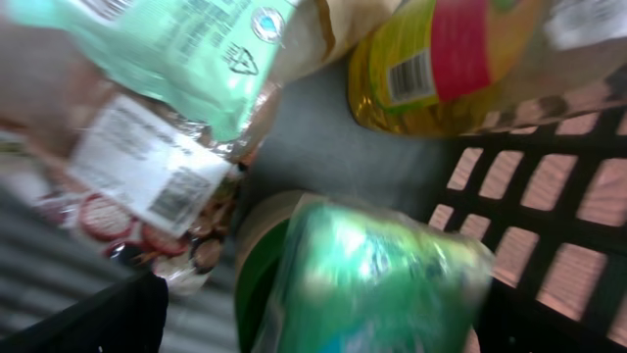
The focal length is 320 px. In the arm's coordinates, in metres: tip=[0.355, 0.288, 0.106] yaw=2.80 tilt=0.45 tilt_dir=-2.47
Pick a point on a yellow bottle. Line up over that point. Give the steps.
Yellow bottle: pixel (432, 63)
Spot straight below the gripper: (311, 290)
Gap right in the picture ≈ 0.045 m
Gap up in the picture ≈ 0.072 m
Picture right, in the arm's axes = (cos(yaw), sin(yaw)) = (cos(2.80), sin(2.80)) = (-0.942, 0.335)
Picture up, in the arm's axes = (-sin(yaw), cos(yaw)) = (-0.335, -0.942)
Move = gap right * picture right + gap up * picture up = 0.045 * (-0.942, 0.335) + 0.072 * (-0.335, -0.942) = (-0.067, -0.053) m
Target = tip + move = (0.355, 0.288) + (-0.067, -0.053) = (0.288, 0.235) m
Distance to move = sqrt((-0.067)^2 + (-0.053)^2) = 0.085 m
Already lined up (within 0.02 m)? 0.085 >= 0.02, so no
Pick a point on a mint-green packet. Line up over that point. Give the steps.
Mint-green packet: pixel (186, 50)
Spot straight below the gripper: (311, 290)
Gap right in the picture ≈ -0.037 m
Gap up in the picture ≈ 0.075 m
Picture right, in the arm's axes = (cos(yaw), sin(yaw)) = (cos(2.80), sin(2.80)) = (-0.942, 0.335)
Picture up, in the arm's axes = (-sin(yaw), cos(yaw)) = (-0.335, -0.942)
Move = gap right * picture right + gap up * picture up = -0.037 * (-0.942, 0.335) + 0.075 * (-0.335, -0.942) = (0.010, -0.083) m
Target = tip + move = (0.355, 0.288) + (0.010, -0.083) = (0.365, 0.205) m
Distance to move = sqrt(0.010^2 + (-0.083)^2) = 0.084 m
Already lined up (within 0.02 m)? 0.084 >= 0.02, so no
